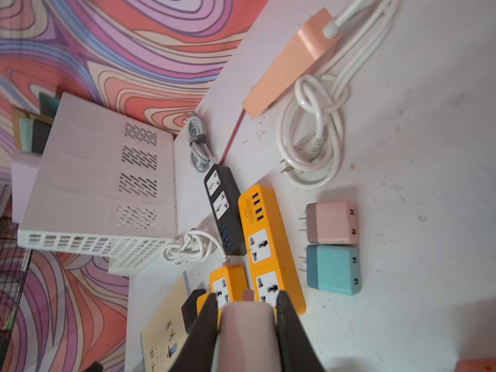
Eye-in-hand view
### Q: lateral offset of the white plug from the end effector's fingertips. Tell me briefly.
0.1 centimeters left, approximately.

### Lateral offset direction of the pink charger at pixel (330, 222) relative to the TCP: left or right? Tell me briefly.
Going by the photo, right.

### how far ahead of the gripper tips is the pink charger at pixel (330, 222) along its axis
Tell me briefly.
The pink charger at pixel (330, 222): 11.9 centimeters.

### Is it a move to the right to line the TCP up with the teal charger at pixel (332, 269)? Reply YES or NO.
YES.

